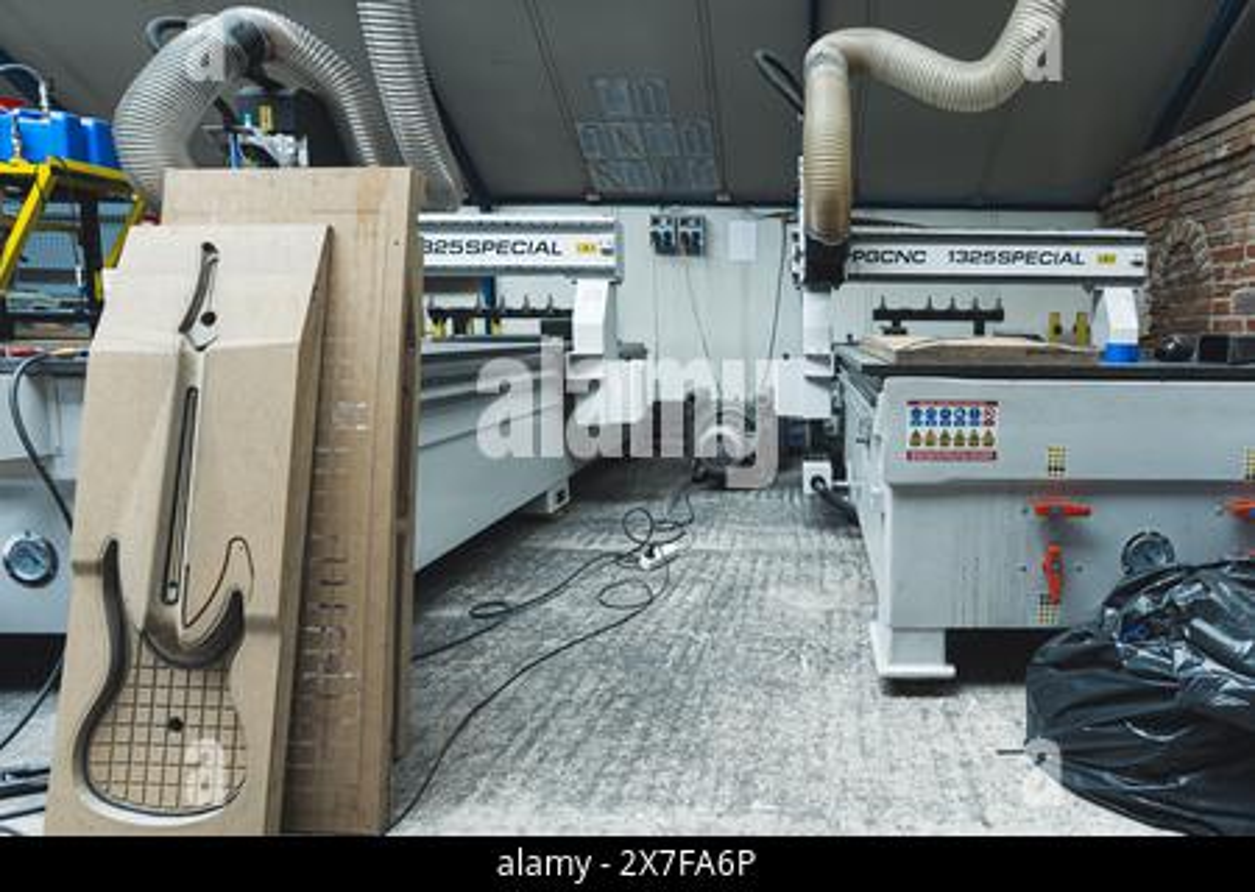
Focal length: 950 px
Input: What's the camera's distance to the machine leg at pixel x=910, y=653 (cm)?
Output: Approximately 220.9 centimeters
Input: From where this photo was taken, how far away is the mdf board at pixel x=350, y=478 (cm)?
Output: Approximately 176.9 centimeters
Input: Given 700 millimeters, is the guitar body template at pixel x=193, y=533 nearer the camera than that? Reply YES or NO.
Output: NO
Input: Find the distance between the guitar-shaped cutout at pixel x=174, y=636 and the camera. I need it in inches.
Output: Approximately 65.6 inches
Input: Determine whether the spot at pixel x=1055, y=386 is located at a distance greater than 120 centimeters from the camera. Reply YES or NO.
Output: YES
